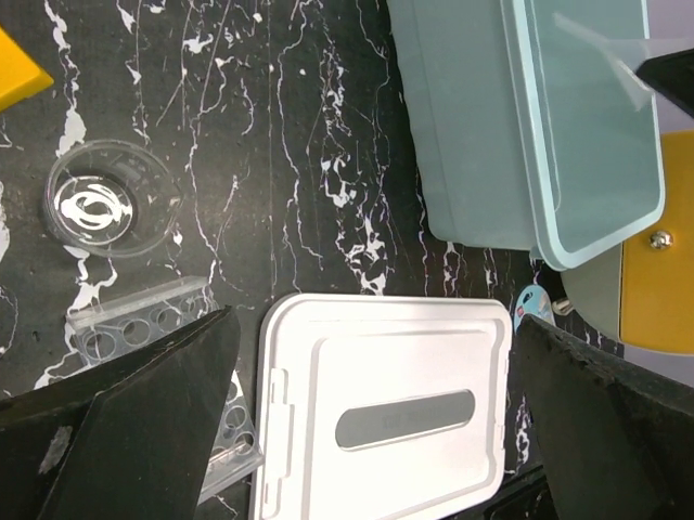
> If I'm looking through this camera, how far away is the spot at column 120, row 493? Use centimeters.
approx. 8.6 centimeters
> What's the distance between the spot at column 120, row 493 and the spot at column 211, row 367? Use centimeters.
approx. 4.5 centimeters
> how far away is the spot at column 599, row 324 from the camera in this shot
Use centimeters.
approx. 50.6 centimeters
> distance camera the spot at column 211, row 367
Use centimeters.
approx. 12.9 centimeters
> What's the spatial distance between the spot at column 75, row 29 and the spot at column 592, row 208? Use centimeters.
approx. 46.6 centimeters
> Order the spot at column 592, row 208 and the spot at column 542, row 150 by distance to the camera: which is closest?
the spot at column 542, row 150
